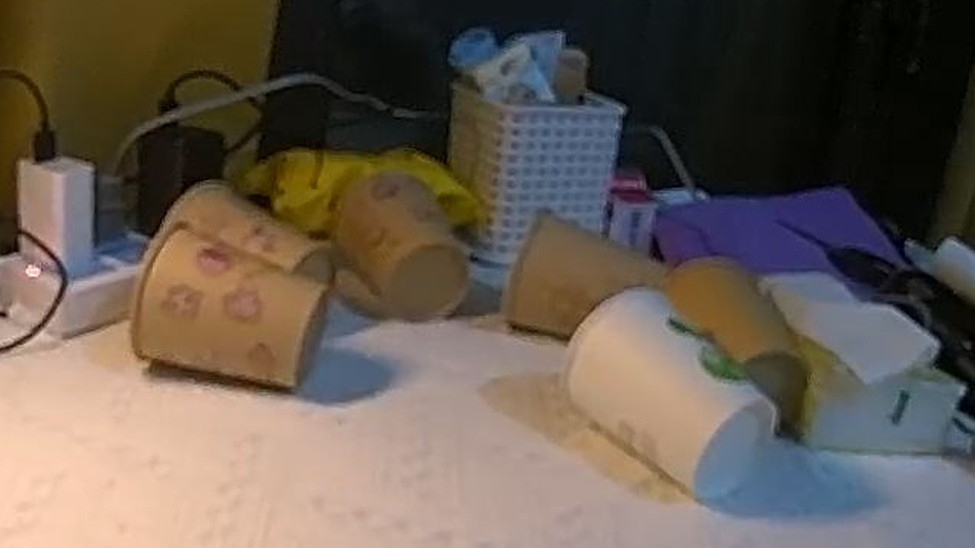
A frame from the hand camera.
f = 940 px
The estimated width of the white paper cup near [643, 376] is 6.0 cm.
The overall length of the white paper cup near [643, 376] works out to 10.3 cm.
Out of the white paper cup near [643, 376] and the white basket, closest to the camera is the white paper cup.
